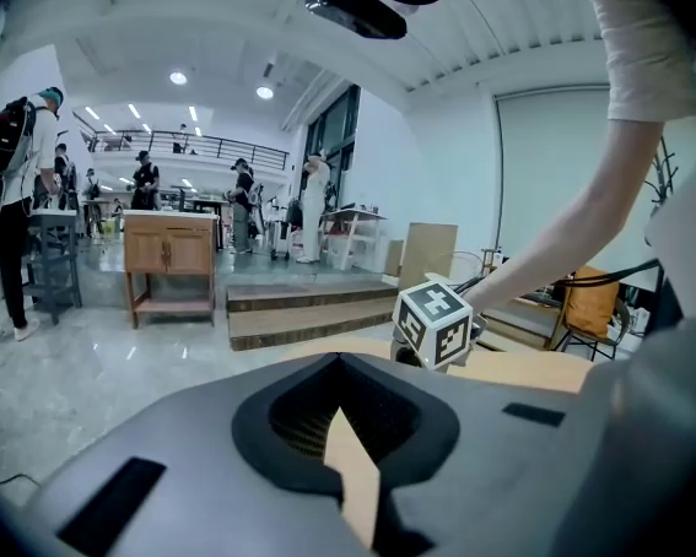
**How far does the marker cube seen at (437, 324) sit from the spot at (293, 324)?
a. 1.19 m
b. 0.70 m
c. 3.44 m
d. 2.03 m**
a

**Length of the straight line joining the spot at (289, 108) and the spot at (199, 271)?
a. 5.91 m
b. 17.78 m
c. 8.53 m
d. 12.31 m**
a

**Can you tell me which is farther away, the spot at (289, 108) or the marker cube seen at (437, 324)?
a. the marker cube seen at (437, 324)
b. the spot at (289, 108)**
b

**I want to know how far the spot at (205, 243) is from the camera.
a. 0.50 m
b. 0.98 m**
b

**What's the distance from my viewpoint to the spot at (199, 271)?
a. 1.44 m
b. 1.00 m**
b

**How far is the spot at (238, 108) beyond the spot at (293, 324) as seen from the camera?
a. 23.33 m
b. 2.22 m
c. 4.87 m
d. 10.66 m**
b

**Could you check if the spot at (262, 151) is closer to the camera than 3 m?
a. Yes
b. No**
b

